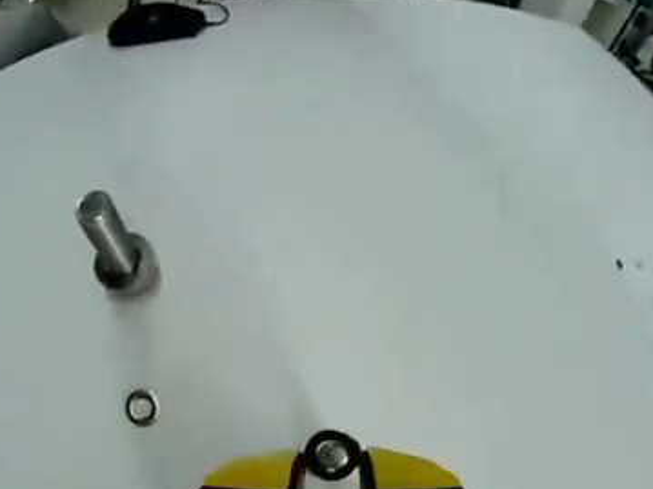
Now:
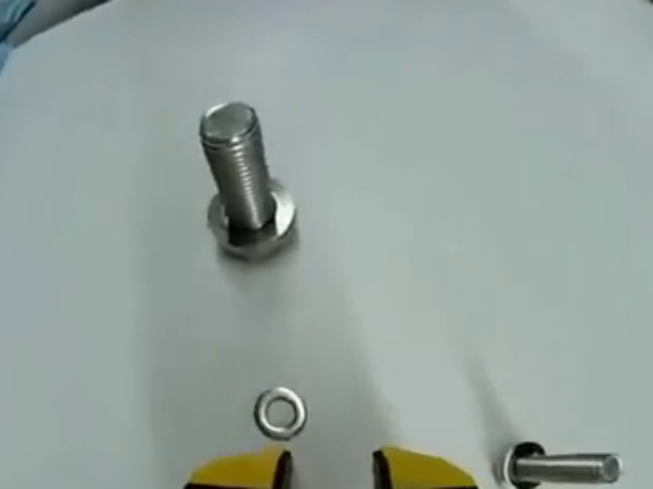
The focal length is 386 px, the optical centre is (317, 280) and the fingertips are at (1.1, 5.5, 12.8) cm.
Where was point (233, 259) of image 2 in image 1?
[113, 294]
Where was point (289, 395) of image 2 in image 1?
[149, 394]
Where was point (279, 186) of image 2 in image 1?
[143, 240]
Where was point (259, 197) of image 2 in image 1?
[124, 252]
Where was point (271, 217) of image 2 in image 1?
[136, 265]
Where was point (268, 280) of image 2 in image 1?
[139, 310]
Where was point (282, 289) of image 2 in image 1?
[150, 317]
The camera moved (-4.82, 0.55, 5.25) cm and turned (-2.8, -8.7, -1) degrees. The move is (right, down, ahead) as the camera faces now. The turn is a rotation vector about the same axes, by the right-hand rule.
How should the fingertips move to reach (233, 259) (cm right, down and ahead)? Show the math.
Same point in image 1: (113, 294)
Lens distortion: too large to triangulate
Depth by eye ≈ 16.2 cm
Right of the camera = (x - centre x) * depth / focal length = (233 - 317) * 16.2 / 386 = -3.5 cm
Down from the camera = (y - centre y) * depth / focal length = (259 - 280) * 16.2 / 386 = -0.9 cm
Offset = (right, down, depth) - fingertips = (-3.5, -0.9, 16.2) - (1.1, 5.5, 12.8) = (-4.6, -6.4, 3.4) cm
Between the fingers? no
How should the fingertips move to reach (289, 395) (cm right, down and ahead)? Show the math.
Same point in image 1: (149, 394)
Lens distortion: too large to triangulate
Depth by eye ≈ 13.9 cm
Right of the camera ≈ -1.1 cm
Down from the camera ≈ 4.3 cm
Offset = (right, down, depth) - fingertips = (-1.1, 4.3, 13.9) - (1.1, 5.5, 12.8) = (-2.2, -1.2, 1.1) cm
Between the fingers? maybe
